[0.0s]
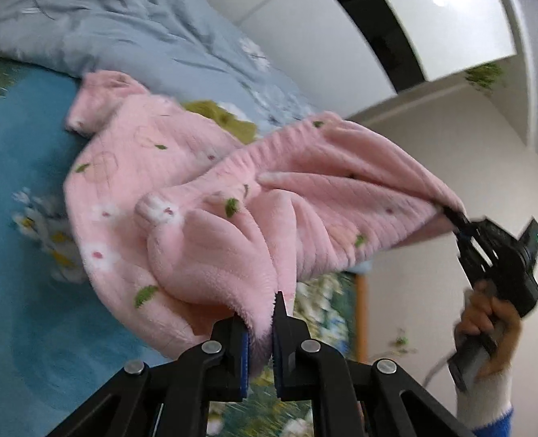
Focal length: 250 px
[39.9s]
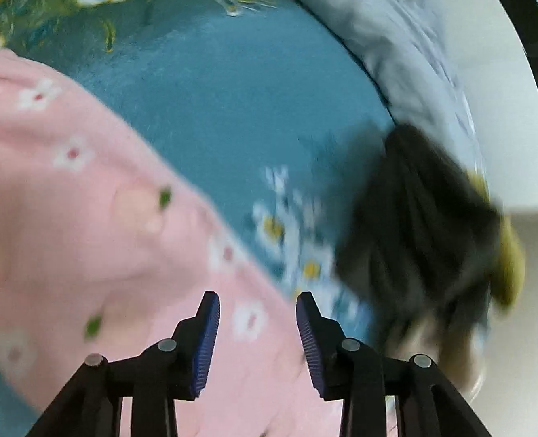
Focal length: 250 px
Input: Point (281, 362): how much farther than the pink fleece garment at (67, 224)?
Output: Approx. 0.08 meters
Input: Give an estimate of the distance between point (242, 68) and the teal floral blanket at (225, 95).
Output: Approx. 0.04 meters
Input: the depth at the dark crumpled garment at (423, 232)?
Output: Approx. 0.23 meters
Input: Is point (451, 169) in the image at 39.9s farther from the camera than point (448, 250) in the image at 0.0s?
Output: Nope
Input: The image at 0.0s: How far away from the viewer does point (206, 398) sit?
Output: Approx. 0.06 meters
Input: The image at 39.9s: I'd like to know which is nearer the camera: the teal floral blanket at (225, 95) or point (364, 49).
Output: The teal floral blanket at (225, 95)
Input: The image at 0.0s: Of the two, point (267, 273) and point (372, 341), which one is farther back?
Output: Point (372, 341)
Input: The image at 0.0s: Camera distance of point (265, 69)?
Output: Approx. 1.05 meters
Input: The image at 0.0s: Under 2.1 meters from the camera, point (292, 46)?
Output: Yep
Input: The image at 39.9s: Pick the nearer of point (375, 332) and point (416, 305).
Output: Point (416, 305)
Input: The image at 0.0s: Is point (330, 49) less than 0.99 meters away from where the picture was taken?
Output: Nope
